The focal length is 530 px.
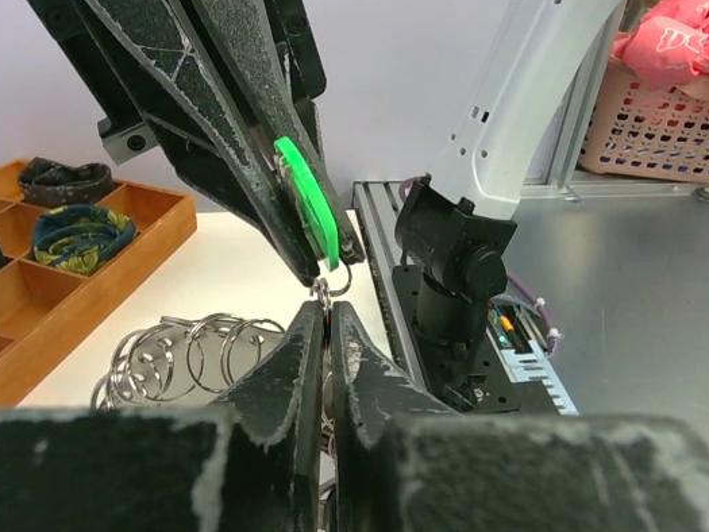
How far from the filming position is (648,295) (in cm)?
57.4

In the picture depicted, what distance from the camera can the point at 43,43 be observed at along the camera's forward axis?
0.580m

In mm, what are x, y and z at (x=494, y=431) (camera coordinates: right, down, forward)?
(9, 10, 34)

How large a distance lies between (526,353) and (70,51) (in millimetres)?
445

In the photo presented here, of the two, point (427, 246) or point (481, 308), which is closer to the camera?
point (427, 246)

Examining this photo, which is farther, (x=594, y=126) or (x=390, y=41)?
(x=594, y=126)

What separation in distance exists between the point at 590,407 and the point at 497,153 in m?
0.230

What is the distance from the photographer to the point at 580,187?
0.769 meters

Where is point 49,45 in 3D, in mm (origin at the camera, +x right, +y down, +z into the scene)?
(-353, -256, 581)

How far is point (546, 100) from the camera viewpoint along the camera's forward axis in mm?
365

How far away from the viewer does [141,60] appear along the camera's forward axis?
4.57 inches

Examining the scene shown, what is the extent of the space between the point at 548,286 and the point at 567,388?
0.473ft

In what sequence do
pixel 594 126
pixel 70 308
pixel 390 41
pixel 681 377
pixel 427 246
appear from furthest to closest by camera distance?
1. pixel 594 126
2. pixel 390 41
3. pixel 681 377
4. pixel 70 308
5. pixel 427 246

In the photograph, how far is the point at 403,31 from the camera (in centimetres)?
63.2

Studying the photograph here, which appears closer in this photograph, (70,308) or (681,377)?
(70,308)

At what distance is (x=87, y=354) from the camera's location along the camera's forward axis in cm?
46.0

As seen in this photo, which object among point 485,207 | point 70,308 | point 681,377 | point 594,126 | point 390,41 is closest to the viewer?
point 485,207

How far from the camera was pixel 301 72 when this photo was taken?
0.564ft

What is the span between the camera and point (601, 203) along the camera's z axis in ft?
2.430

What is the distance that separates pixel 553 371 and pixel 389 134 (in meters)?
0.383

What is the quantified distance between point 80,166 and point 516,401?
0.540 meters

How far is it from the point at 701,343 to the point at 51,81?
76.1cm

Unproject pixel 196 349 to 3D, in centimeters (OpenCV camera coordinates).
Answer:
(-14.3, 7.5, 47.6)
